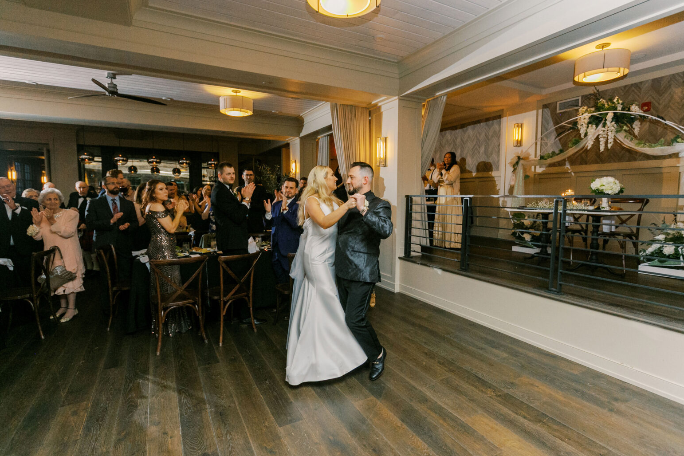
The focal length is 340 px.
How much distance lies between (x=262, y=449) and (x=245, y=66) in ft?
12.7

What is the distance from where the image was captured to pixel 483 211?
852cm

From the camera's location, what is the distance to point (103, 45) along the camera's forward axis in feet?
11.2

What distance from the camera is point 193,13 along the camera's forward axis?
359 cm

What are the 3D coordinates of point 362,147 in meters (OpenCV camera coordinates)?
(0.35, -1.35, 5.69)

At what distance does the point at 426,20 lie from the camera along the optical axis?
3.72 m

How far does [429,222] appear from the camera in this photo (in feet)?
16.7

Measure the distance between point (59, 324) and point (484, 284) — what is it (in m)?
4.75

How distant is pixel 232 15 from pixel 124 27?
109cm

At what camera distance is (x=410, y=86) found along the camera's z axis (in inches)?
188

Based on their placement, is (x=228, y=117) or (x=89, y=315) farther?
(x=228, y=117)

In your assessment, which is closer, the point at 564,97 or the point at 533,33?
the point at 533,33

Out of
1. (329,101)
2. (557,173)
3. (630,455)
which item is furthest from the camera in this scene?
(557,173)

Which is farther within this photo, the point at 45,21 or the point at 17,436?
the point at 45,21

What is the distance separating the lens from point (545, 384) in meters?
2.60

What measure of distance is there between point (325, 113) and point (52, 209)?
191 inches

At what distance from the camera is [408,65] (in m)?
4.75

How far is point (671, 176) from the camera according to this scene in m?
5.14

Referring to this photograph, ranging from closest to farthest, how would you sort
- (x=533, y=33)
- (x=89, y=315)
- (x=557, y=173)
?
(x=533, y=33) < (x=89, y=315) < (x=557, y=173)

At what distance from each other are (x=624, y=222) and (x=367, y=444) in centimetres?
550

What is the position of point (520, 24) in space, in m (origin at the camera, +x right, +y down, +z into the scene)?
(1.77, -2.02, 3.34)

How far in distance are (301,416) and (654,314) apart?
9.34ft

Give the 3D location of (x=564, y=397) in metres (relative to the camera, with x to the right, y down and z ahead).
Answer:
(1.60, 1.21, 2.44)
